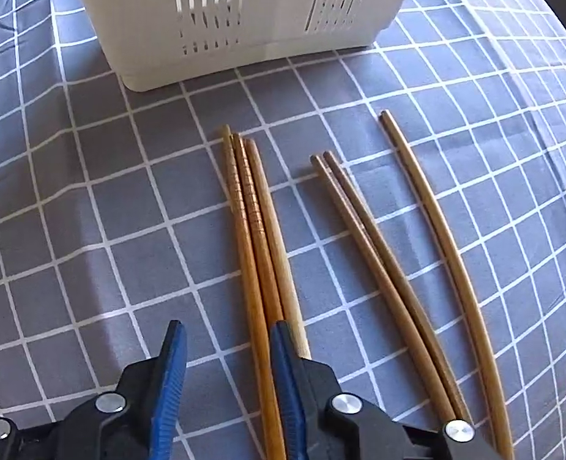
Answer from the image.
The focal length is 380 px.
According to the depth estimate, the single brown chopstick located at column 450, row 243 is 6.3in from the camera.
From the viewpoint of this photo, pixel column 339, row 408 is 3.0in away.
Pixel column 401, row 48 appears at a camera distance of 7.3in.
